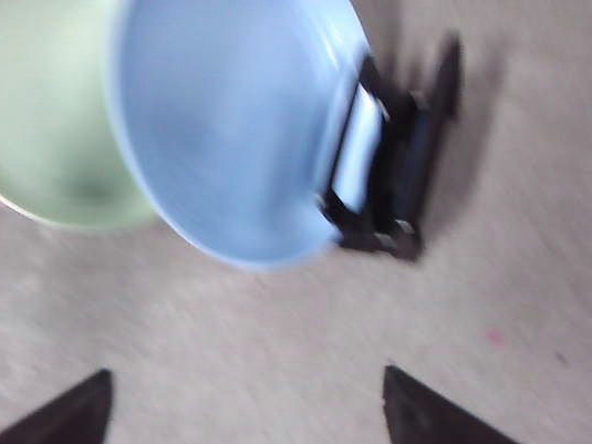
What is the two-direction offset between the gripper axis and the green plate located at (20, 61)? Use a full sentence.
The alignment correction needed for the green plate located at (20, 61) in the gripper frame is 15.0 cm left and 7.7 cm up.
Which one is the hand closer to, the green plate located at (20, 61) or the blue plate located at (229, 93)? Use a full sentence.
Of the two candidates, the green plate located at (20, 61) and the blue plate located at (229, 93), the one nearest the TCP is the blue plate.
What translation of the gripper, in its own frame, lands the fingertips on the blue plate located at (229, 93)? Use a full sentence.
In the end effector's own frame, reaching the blue plate located at (229, 93) takes a move of 1.1 cm left, 5.9 cm up and 21.1 cm forward.
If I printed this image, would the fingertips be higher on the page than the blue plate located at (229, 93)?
No.
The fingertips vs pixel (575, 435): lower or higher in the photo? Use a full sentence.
In the photo, the fingertips appear higher than pixel (575, 435).
